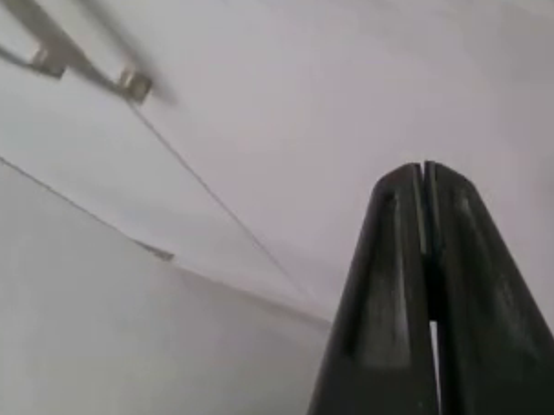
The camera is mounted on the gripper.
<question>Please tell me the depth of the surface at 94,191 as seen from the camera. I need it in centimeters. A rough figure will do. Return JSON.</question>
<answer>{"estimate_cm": 61}</answer>
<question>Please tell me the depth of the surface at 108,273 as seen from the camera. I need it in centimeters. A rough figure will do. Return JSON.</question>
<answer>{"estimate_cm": 104}</answer>
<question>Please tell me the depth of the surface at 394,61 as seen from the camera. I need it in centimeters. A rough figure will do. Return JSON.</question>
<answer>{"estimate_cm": 18}</answer>
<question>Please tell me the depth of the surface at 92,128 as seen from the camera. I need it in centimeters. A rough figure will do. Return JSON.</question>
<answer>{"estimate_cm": 41}</answer>
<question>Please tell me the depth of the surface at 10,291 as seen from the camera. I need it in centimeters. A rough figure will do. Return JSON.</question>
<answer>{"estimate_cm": 108}</answer>
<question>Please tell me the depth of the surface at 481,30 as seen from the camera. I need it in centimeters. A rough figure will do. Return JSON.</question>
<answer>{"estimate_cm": 15}</answer>
